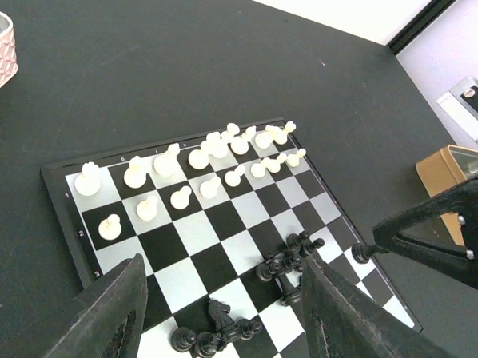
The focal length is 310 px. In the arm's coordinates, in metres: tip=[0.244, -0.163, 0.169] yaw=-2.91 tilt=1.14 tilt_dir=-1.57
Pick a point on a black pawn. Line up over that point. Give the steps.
Black pawn: at (249, 328)
Spot straight below the gripper: (121, 342)
Error right in the picture ~ 0.081 m
Error up in the picture ~ 0.011 m
Picture right, in the arm's axes = (cos(yaw), sin(yaw)) = (cos(-2.91), sin(-2.91)) = (-0.973, -0.230)
Picture up, in the arm's axes = (-sin(yaw), cos(yaw)) = (0.230, -0.973)
Move = error right * picture right + error up * picture up = 0.081 * (-0.973, -0.230) + 0.011 * (0.230, -0.973) = (-0.076, -0.029) m
New position = tip + move = (0.244, -0.163) + (-0.076, -0.029) = (0.168, -0.192) m
Length of the move = sqrt((-0.076)**2 + (-0.029)**2) = 0.081 m
Lined up before the move (within 0.02 m)? 0.081 >= 0.02, so no
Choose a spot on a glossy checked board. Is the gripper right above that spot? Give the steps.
Glossy checked board: at (201, 250)
Spot straight below the gripper: (121, 342)
Error right in the picture ~ 0.048 m
Error up in the picture ~ 0.069 m
Picture right, in the arm's axes = (cos(yaw), sin(yaw)) = (cos(-2.91), sin(-2.91)) = (-0.973, -0.230)
Picture up, in the arm's axes = (-sin(yaw), cos(yaw)) = (0.230, -0.973)
Move = error right * picture right + error up * picture up = 0.048 * (-0.973, -0.230) + 0.069 * (0.230, -0.973) = (-0.031, -0.078) m
New position = tip + move = (0.244, -0.163) + (-0.031, -0.078) = (0.213, -0.241) m
Length of the move = sqrt((-0.031)**2 + (-0.078)**2) = 0.084 m
Lined up (within 0.02 m)? 0.084 >= 0.02, so no
